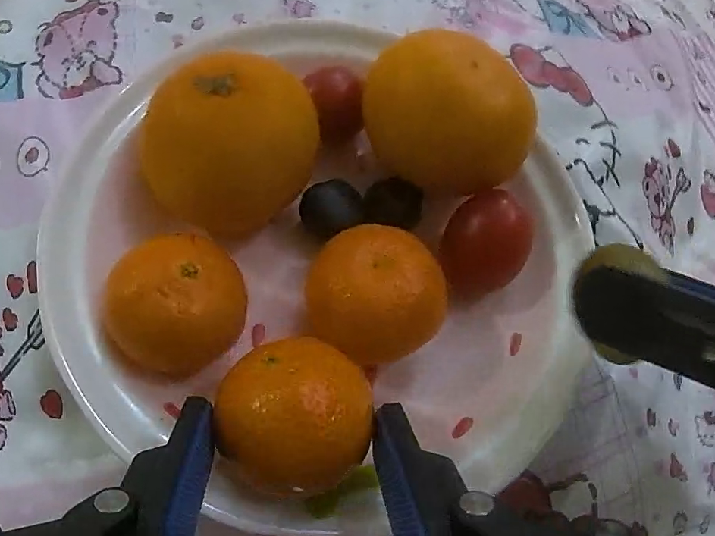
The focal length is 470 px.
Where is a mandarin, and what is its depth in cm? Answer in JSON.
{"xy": [177, 293], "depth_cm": 12.5}
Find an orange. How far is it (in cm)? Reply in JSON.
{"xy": [450, 112], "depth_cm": 13.6}
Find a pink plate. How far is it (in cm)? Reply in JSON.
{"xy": [488, 390], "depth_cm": 14.8}
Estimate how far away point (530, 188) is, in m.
0.17
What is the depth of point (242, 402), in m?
0.11
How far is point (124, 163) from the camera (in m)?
0.16
